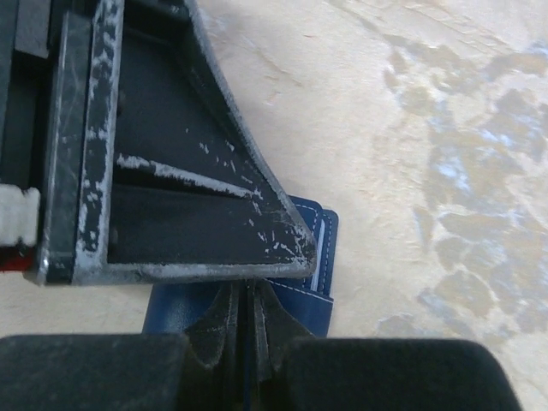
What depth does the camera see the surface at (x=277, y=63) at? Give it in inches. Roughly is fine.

Close to 7 in.

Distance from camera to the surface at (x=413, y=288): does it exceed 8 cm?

Yes.

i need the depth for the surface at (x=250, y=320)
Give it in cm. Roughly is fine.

Estimated at 10 cm.

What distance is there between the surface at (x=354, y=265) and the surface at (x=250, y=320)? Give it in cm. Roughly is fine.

They're about 8 cm apart.

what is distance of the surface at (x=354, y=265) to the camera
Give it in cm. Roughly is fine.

17 cm, roughly.

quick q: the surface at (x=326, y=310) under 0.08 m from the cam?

No.

